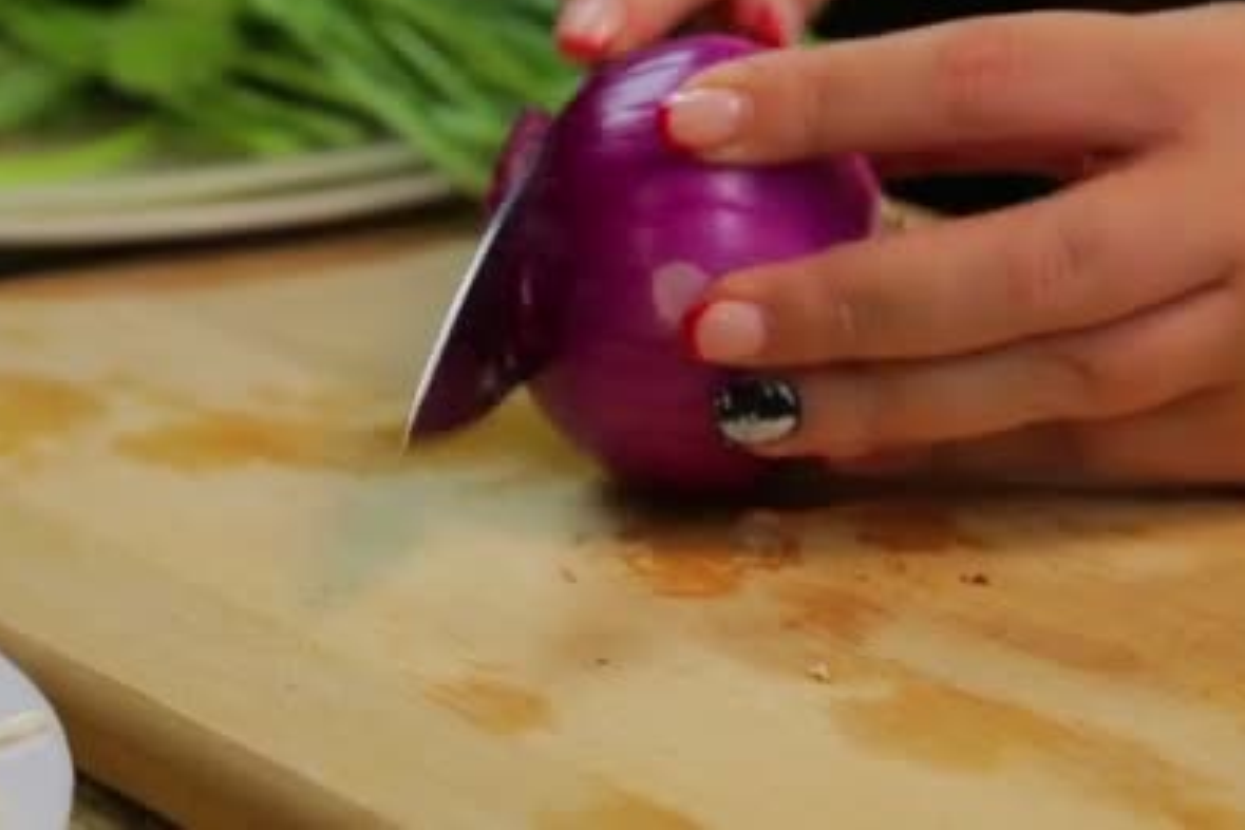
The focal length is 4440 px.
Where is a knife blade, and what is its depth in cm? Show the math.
Position in the image: (479, 327)
Edges: (438, 435), (536, 156)
Size in pixels = √((536 - 438)² + (435 - 156)²) = 296 px
Real size ≈ 5.2 cm
Depth = focal length · real size / size in pixels = 4440 · 5.2 / 296 = 78.0 cm
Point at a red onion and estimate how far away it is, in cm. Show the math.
Position in the image: (651, 264)
Edges: (622, 479), (682, 39)
Size in pixels = √((682 - 622)² + (479 - 39)²) = 444 px
Real size ≈ 7.8 cm
Depth = focal length · real size / size in pixels = 4440 · 7.8 / 444 = 78.0 cm
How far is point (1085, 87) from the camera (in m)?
0.764
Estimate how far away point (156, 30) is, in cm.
104.3
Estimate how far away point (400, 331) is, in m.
0.920
